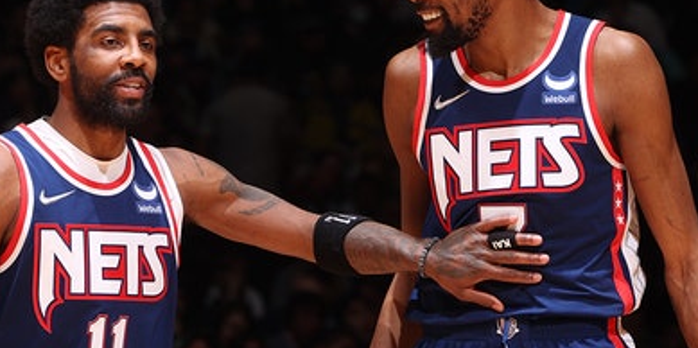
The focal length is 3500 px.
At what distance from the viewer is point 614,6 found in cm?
2402

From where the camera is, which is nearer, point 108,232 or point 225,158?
point 108,232

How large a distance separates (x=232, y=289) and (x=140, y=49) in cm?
1043

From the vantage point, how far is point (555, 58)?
378 inches

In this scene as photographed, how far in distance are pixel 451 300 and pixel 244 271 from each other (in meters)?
11.6

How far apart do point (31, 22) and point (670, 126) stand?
2.02 meters

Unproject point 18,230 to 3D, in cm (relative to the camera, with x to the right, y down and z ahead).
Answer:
(-90, 15, 954)

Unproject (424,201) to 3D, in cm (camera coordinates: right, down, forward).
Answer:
(22, 8, 1044)

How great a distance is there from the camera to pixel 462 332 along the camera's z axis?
9641 mm

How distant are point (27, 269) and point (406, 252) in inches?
42.5

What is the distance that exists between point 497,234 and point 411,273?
106 cm

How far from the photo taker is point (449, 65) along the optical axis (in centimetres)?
998

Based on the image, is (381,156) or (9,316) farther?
(381,156)

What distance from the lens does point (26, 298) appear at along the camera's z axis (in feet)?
31.3

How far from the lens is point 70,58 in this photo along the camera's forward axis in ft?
33.0

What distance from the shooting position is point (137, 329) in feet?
32.0

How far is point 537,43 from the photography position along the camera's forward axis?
974 cm

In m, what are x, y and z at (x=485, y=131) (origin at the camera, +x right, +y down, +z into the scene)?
(0.37, -0.12, 9.61)

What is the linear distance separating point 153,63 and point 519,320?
4.57ft

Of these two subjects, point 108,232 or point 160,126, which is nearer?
point 108,232

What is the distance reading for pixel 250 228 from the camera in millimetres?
10599
